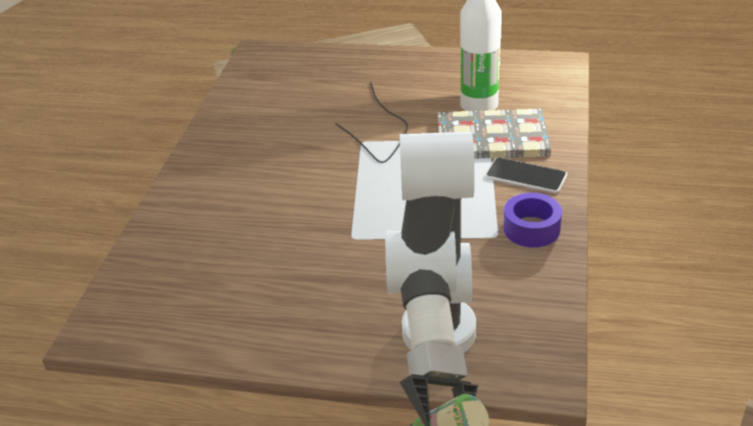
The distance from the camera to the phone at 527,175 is 1.90 meters.
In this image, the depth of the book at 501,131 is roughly 2.02 meters.
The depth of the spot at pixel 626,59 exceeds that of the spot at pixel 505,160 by 2.02 meters.
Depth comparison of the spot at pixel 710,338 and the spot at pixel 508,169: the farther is the spot at pixel 710,338.
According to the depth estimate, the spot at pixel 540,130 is 2.01 meters from the camera.
